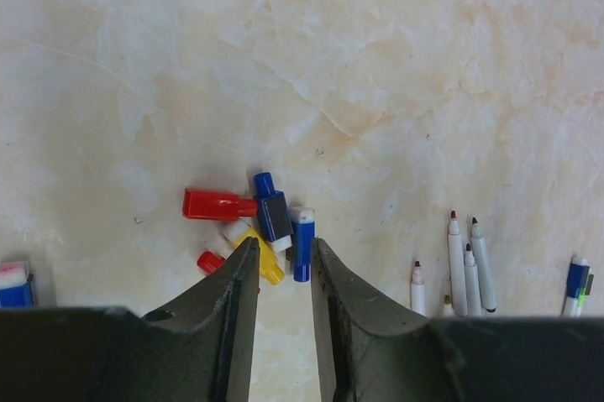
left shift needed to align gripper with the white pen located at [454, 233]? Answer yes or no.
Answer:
No
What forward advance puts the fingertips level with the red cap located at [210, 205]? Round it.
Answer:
~2 centimeters
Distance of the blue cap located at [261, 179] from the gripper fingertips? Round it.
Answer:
~4 centimeters
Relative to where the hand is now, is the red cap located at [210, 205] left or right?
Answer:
Left
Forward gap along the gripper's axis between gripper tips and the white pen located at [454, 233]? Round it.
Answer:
~7 centimeters
